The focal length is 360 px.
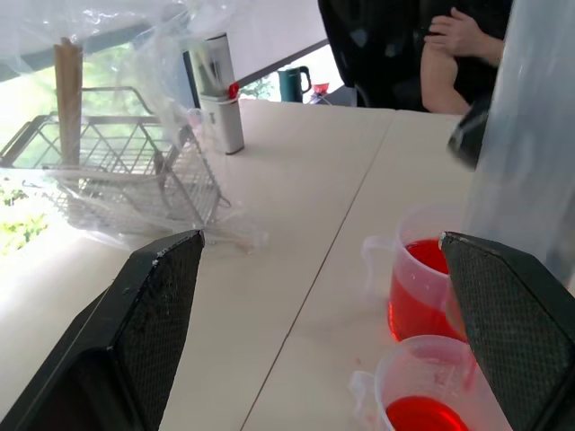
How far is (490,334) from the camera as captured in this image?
78 millimetres

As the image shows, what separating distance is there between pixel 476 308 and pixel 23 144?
1.361 feet

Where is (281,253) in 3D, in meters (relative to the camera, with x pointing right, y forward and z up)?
(-0.006, 0.418, -0.044)

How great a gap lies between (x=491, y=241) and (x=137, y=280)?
0.081m

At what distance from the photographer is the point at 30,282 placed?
15.66 inches

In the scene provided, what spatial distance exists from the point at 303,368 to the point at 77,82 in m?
0.340

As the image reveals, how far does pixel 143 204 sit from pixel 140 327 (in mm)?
344

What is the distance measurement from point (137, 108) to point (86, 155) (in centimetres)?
6.9

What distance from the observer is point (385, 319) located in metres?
0.337

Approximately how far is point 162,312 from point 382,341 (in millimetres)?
286

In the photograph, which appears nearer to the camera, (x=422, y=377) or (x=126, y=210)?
(x=422, y=377)

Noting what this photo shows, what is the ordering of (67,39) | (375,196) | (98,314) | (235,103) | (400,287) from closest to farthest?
(98,314) < (400,287) < (67,39) < (375,196) < (235,103)

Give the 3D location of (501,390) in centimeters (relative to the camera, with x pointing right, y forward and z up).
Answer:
(4.5, 7.4, -3.7)

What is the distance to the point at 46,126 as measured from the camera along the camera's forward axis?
34.0 cm

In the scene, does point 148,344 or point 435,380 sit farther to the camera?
point 435,380

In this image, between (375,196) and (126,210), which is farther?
(375,196)

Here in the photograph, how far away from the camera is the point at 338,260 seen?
40.4 centimetres

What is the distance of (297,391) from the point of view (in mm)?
288

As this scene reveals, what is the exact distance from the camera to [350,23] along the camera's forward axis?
1.059 meters

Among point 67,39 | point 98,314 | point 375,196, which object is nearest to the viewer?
point 98,314

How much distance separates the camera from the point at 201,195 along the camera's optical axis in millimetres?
425

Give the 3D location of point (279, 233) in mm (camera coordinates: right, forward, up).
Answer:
(-9, 446, -22)

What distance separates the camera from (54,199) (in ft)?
1.329
